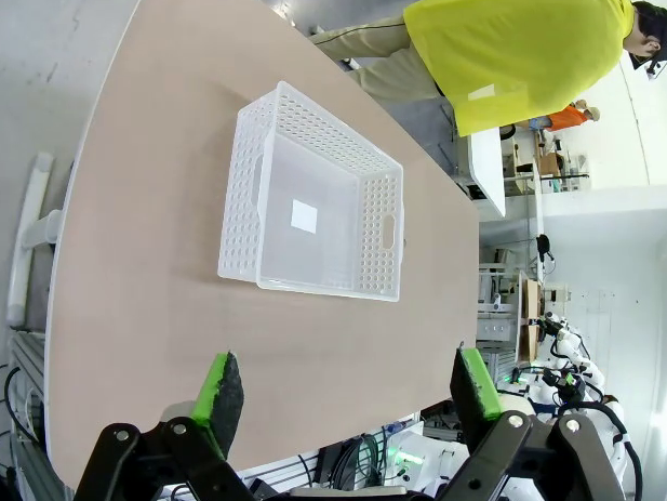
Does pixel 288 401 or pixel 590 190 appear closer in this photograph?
pixel 288 401

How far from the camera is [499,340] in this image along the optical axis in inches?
109.58

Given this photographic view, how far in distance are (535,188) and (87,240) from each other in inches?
144.10

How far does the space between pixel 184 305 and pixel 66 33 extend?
3.586 feet

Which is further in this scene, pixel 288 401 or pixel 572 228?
pixel 572 228

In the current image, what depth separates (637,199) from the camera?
2628mm

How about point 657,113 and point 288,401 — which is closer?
point 288,401

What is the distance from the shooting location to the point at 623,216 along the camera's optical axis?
2.77 m

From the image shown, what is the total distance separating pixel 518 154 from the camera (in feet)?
11.45

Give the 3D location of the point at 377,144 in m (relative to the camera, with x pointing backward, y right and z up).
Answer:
(-0.691, 0.080, 0.193)

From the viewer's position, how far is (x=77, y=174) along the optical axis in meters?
0.28

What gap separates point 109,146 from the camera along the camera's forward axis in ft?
1.00

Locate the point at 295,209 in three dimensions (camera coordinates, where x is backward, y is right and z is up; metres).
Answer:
(-0.509, -0.050, 0.054)

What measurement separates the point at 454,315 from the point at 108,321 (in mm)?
870

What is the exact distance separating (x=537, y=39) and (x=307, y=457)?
113.9 cm

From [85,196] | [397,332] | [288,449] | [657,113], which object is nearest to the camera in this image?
[85,196]

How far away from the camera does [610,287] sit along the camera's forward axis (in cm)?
317.9

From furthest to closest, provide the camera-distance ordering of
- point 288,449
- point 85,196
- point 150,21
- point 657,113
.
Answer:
1. point 657,113
2. point 288,449
3. point 150,21
4. point 85,196

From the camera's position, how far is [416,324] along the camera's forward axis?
0.80 meters

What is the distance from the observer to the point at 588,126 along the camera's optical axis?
10.589 feet

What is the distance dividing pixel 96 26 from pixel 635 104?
434.1 cm

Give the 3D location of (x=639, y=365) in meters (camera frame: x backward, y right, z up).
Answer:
(-2.854, 2.968, -1.109)

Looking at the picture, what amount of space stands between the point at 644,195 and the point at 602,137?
2.795 ft
